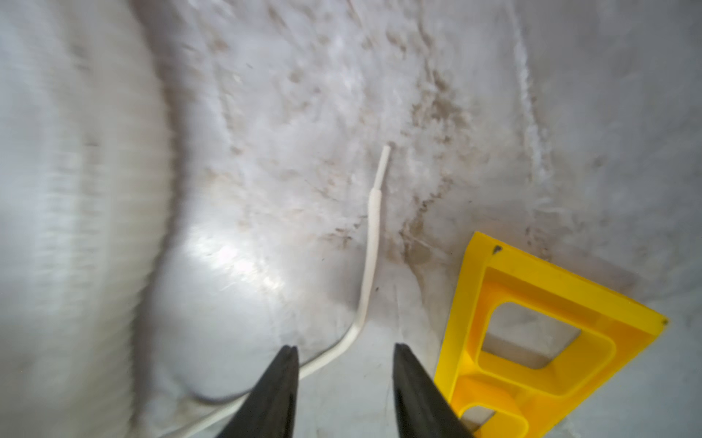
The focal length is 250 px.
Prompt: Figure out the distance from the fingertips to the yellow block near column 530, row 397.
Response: 113 mm

